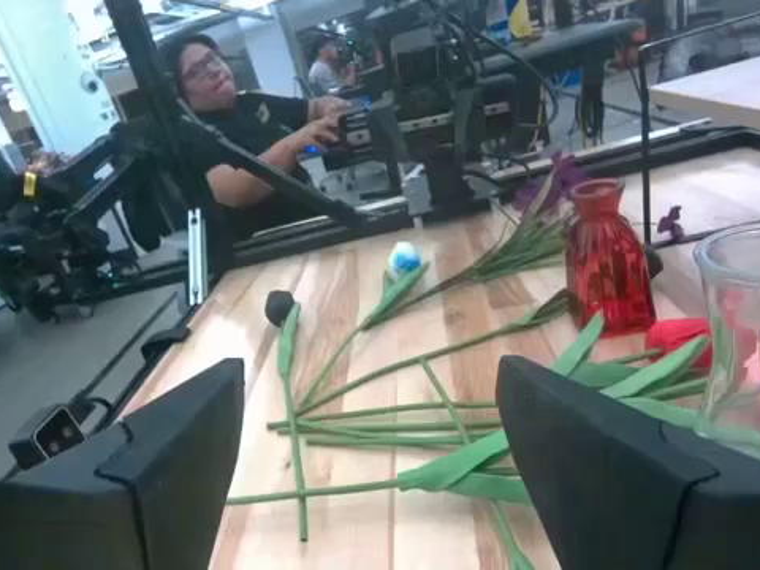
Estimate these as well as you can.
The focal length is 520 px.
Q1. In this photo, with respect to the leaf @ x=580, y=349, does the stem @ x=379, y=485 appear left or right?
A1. left

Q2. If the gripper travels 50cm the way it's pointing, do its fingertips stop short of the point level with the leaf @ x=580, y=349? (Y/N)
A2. N

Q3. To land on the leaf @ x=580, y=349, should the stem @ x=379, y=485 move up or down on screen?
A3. up

